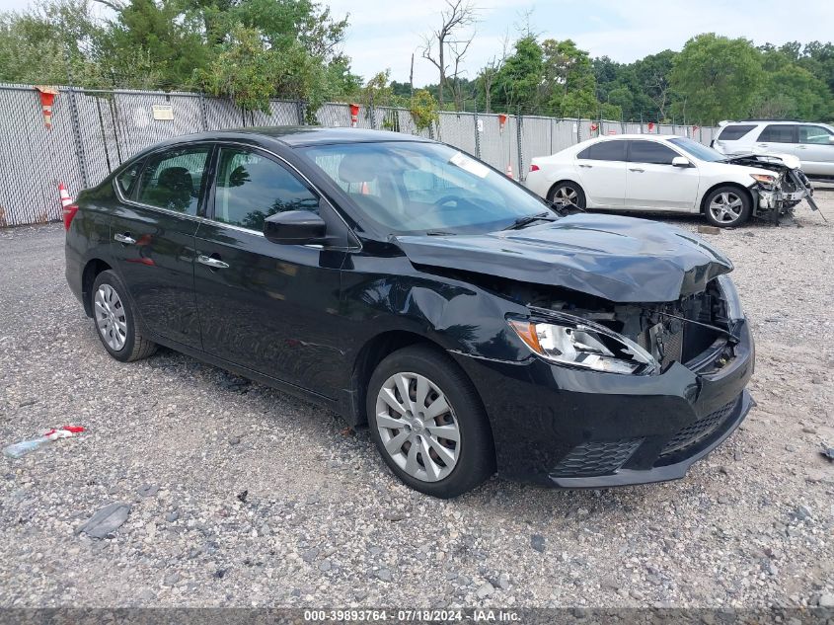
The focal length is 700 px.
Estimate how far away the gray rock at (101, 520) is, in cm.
316.6
